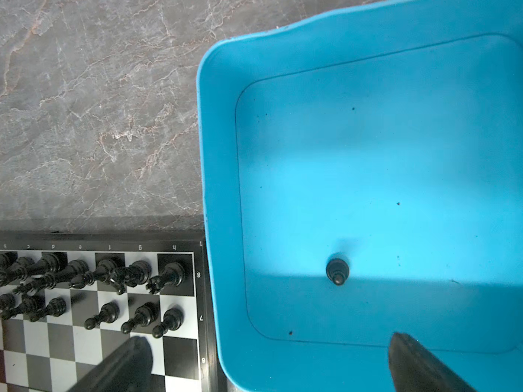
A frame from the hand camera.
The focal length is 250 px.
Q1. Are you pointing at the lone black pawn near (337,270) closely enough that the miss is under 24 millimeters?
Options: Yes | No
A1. No

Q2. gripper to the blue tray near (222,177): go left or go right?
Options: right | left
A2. left

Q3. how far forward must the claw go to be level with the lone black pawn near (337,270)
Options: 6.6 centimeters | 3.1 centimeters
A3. 6.6 centimeters

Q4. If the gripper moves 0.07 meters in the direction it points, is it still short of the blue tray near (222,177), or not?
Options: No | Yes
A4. Yes

